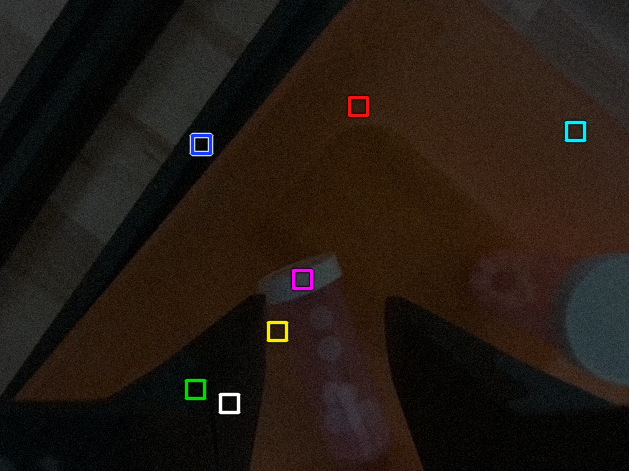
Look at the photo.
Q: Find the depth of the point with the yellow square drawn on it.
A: 5.9 inches
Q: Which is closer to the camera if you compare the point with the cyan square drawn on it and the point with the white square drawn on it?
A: The point with the white square drawn on it
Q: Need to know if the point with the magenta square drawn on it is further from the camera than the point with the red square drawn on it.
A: No
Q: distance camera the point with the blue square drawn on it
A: 5.2 inches
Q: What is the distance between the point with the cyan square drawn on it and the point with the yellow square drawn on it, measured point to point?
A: 4.8 inches
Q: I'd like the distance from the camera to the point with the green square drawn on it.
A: 2.4 inches
